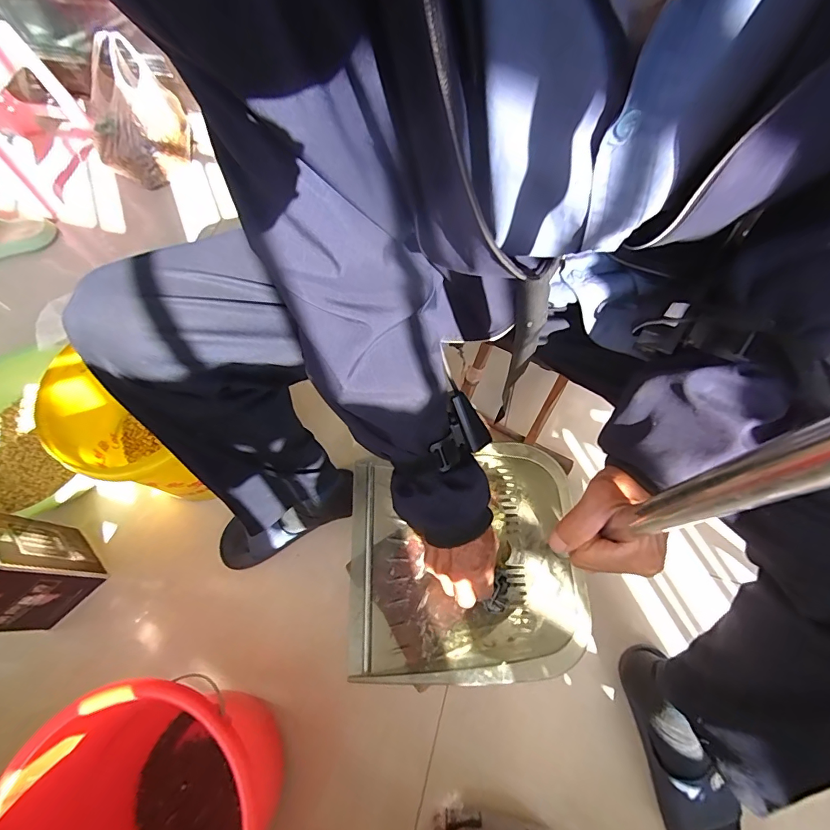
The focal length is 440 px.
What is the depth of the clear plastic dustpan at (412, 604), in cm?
51.5
